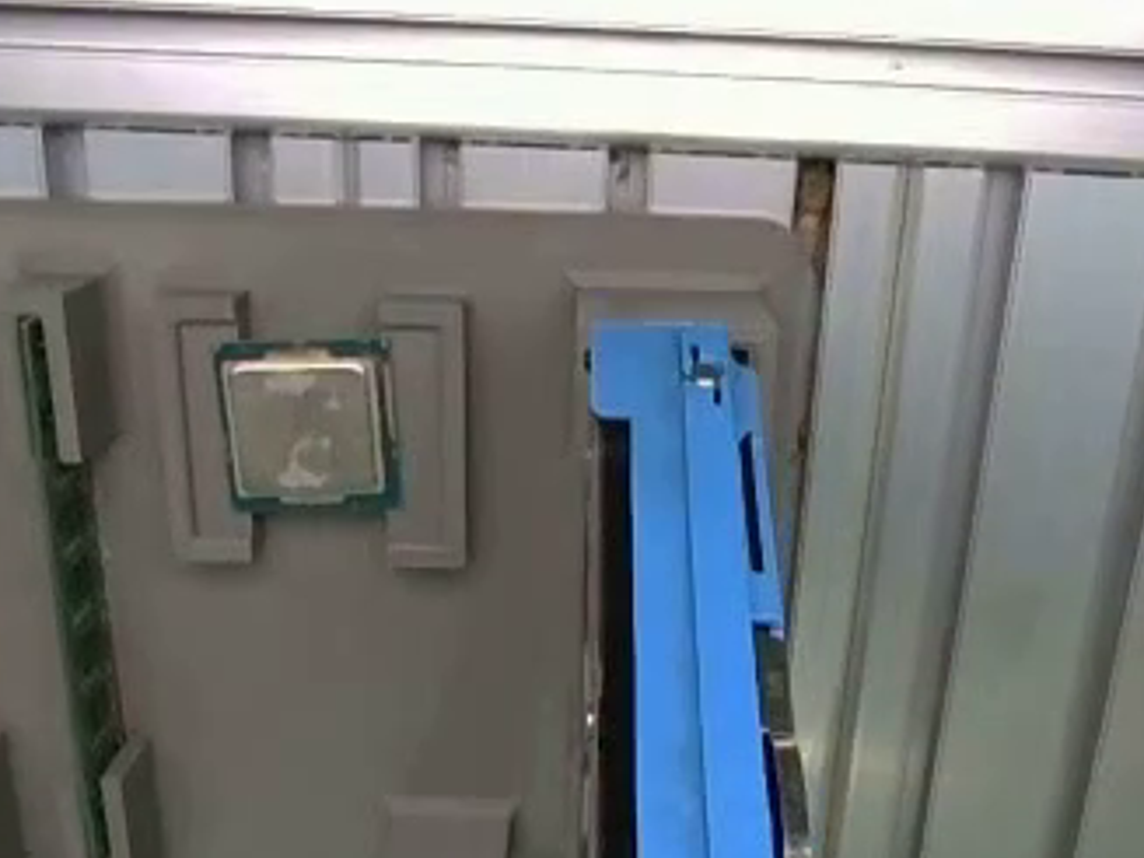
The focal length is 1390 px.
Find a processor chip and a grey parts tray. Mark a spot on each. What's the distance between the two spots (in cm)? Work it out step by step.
Processor chip: pixel (309, 404), depth: about 29.2 cm
Grey parts tray: pixel (190, 709), depth: about 33.3 cm
Offset across the image: about 7.8 cm
Depth offset = 33.3 - 29.2 = 4.1 cm
Straight-line distance = sqrt(offset across the image^2 + depth offset^2) = sqrt(7.8^2 + 4.1^2) = 8.8 cm
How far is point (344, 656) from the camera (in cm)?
32.7
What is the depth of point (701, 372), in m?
0.207
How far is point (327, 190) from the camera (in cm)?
29.4
